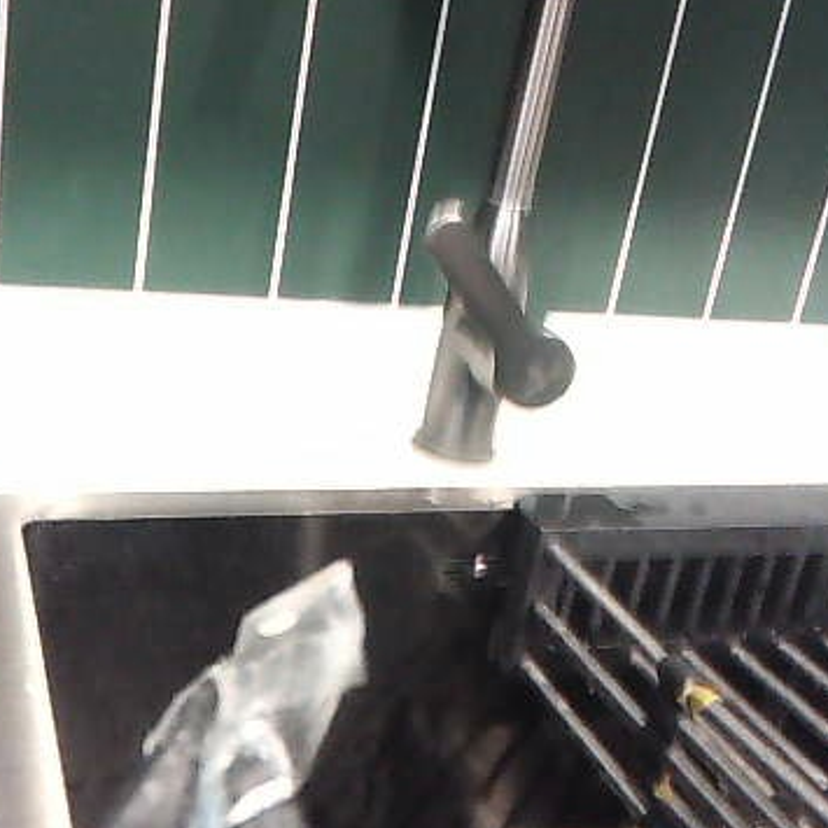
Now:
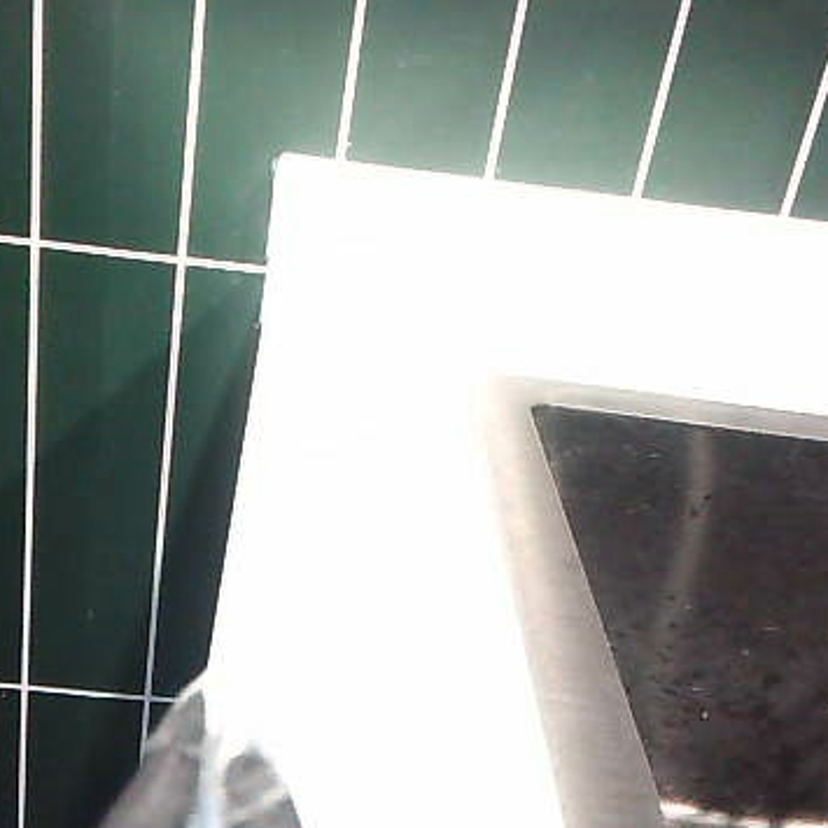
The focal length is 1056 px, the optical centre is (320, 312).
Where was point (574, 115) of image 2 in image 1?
[66, 223]
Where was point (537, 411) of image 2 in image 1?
[28, 528]
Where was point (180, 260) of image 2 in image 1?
out of view
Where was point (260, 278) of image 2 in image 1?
out of view
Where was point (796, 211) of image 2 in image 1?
[282, 292]
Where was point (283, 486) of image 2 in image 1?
out of view
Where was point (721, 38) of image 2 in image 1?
[193, 146]
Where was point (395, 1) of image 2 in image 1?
out of view
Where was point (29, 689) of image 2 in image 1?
out of view
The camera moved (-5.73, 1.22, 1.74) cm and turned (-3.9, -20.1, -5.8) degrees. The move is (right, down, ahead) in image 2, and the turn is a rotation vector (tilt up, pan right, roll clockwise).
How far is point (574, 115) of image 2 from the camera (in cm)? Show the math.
In image 1: (66, 223)
Lens distortion: small
Without the rotation = (66, 223) rotated by (3.9, 20.1, 5.8) degrees = (455, 146)
Shift in x = 455 - 574 = -119 px
Pixels from centre = 455 - 320 = 135 px
Depth = (focal length · move right - pixels from centre · move ahead) / shift = (1056 · (-5.73) - 135 · 1.74) / (-119) = (-6050.88 - 234.9) / (-119) = -6285.78 / (-119) = 52.8 cm
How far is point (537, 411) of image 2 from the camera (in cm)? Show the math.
In image 1: (28, 528)
Lens distortion: small
Without the rotation = (28, 528) rotated by (3.9, 20.1, 5.8) degrees = (391, 436)
Shift in x = 391 - 537 = -146 px
Pixels from centre = 391 - 320 = 71 px
Depth = (focal length · move right - pixels from centre · move ahead) / shift = (1056 · (-5.73) - 71 · 1.74) / (-146) = (-6050.88 - 123.54) / (-146) = -6174.42 / (-146) = 42.3 cm
